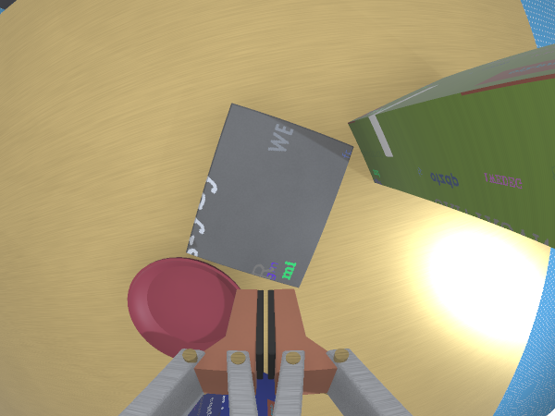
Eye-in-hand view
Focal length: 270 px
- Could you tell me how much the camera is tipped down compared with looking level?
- Approximately 77 degrees
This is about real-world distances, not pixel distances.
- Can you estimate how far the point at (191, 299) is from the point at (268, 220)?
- Approximately 77 millimetres
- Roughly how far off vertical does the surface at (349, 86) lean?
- Approximately 90 degrees
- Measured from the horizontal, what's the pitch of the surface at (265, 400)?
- Approximately 90 degrees
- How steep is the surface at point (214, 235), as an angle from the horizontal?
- Approximately 0 degrees
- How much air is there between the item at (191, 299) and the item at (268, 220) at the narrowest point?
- Approximately 5 millimetres
